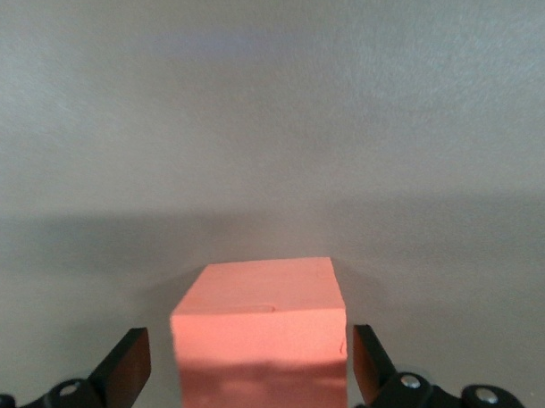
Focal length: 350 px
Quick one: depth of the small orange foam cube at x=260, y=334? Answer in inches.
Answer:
4.7 inches
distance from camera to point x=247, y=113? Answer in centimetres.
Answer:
16.2 centimetres
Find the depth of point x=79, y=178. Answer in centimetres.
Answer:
17.1 centimetres
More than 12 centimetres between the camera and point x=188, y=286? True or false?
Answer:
true
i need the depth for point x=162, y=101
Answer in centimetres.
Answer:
16.3 centimetres
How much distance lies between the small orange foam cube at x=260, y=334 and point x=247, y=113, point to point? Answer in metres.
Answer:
0.097 metres
